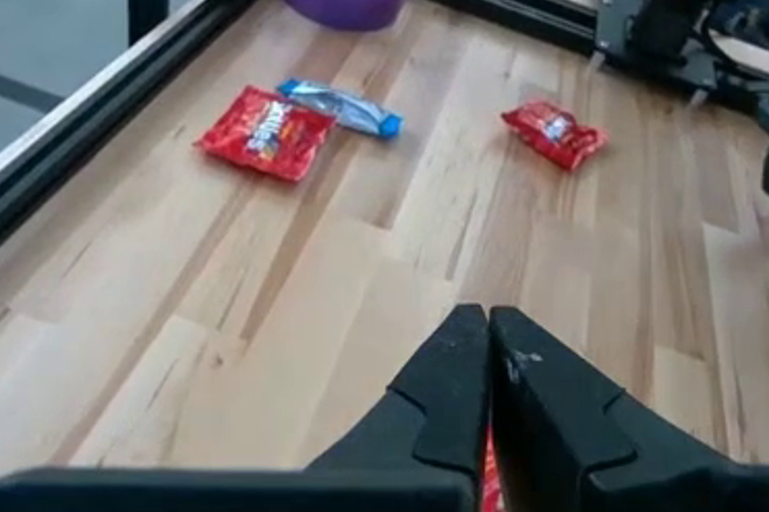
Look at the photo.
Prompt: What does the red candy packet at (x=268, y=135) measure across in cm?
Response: 6.8 cm

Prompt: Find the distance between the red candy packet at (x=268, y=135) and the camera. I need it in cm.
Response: 44.6 cm

